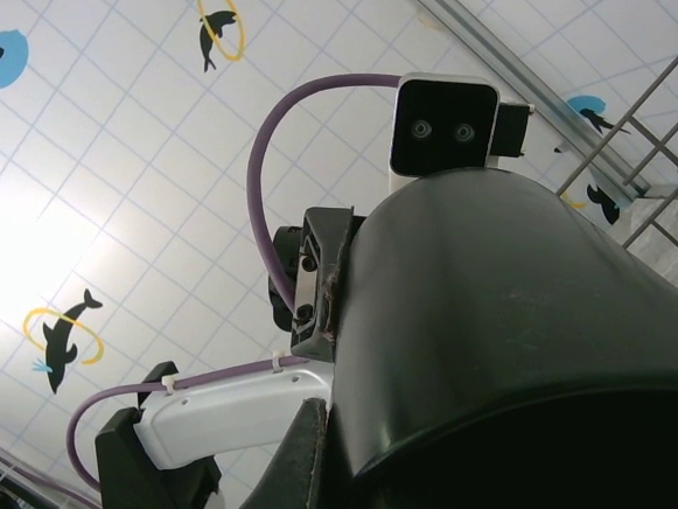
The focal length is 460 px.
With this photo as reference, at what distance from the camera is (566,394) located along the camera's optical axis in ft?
0.181

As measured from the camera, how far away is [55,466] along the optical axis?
785mm

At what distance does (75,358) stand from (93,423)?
0.112m

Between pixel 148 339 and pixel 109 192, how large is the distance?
24.9cm

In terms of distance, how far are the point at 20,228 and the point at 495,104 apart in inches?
30.64

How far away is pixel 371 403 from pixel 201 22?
752mm

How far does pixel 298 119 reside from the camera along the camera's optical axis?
0.721 meters

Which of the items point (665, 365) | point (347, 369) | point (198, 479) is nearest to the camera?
point (665, 365)

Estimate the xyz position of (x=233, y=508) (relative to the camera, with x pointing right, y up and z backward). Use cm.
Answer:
(-18.8, -45.4, -80.8)

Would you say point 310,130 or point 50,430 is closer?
point 310,130

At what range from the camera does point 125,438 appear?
34.3 centimetres

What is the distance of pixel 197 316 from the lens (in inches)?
29.81

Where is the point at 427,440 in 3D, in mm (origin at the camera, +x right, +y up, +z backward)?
(12, -24, -60)

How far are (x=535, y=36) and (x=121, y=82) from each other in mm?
607

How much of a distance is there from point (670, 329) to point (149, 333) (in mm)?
791

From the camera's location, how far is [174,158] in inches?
28.16

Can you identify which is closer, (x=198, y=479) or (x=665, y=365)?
(x=665, y=365)

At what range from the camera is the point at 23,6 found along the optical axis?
667 millimetres

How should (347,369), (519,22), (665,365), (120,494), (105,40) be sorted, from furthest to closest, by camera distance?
(105,40), (519,22), (120,494), (347,369), (665,365)

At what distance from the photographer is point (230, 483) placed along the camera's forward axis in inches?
31.51

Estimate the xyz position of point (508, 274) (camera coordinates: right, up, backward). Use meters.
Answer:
(0.030, -0.004, -0.080)

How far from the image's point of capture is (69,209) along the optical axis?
2.353 ft
